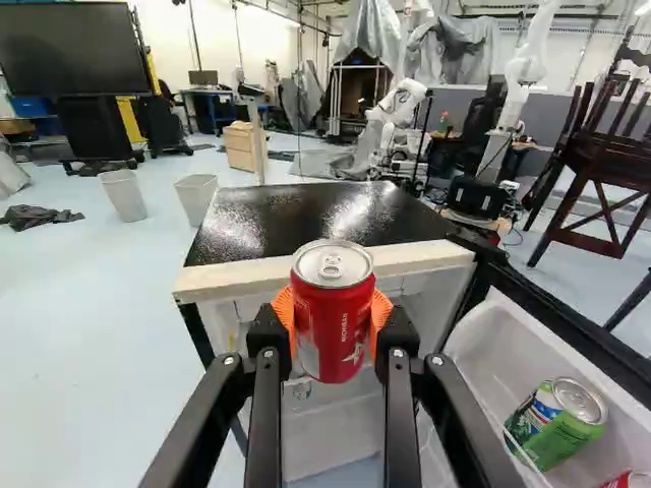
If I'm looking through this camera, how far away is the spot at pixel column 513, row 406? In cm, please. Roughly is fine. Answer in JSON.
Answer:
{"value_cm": 35}
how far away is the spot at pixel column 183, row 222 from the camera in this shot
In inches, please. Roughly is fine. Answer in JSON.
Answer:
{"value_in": 85}
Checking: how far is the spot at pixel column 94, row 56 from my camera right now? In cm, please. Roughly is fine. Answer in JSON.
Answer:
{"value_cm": 256}
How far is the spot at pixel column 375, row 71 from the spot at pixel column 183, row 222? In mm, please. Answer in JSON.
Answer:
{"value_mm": 4227}
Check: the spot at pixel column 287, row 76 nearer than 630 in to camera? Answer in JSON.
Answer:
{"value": true}
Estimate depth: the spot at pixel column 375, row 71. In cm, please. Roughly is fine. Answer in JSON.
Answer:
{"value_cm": 431}
